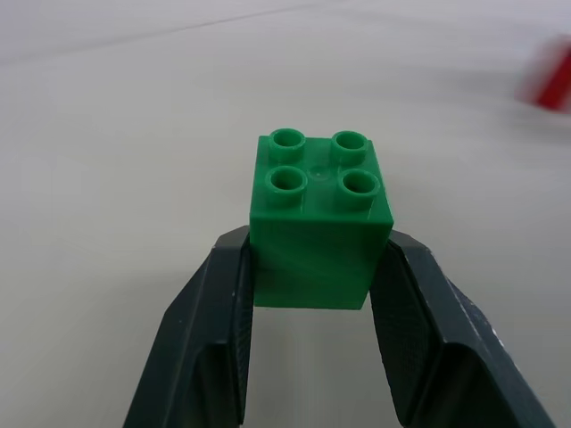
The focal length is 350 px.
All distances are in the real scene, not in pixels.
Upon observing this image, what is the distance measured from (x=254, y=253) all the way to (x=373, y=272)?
0.095 feet

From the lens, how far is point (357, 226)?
0.252 feet

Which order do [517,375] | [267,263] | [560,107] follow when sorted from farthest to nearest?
[560,107] > [267,263] > [517,375]

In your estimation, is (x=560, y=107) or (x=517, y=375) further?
(x=560, y=107)

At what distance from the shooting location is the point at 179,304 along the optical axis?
6.5 centimetres

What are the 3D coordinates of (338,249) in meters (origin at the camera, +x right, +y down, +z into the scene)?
(0.012, 0.008, 0.081)

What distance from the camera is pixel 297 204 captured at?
0.256 ft

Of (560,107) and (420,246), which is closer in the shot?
(420,246)

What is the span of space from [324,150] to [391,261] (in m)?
0.034

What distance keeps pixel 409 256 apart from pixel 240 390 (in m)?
0.043

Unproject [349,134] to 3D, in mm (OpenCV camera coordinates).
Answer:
(16, -21, 91)

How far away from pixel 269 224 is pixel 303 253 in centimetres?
1.2

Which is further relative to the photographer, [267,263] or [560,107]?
[560,107]

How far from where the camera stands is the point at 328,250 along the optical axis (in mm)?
82

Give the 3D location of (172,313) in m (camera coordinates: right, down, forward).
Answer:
(-0.021, 0.018, 0.064)

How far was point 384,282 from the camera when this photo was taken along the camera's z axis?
8.1 centimetres

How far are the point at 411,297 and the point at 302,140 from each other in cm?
4.5

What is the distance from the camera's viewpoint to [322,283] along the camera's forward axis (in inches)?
3.47

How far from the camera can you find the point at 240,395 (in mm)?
66

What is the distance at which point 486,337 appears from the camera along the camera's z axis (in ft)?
0.199

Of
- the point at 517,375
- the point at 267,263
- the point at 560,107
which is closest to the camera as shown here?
the point at 517,375

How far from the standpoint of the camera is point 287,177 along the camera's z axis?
0.271 feet
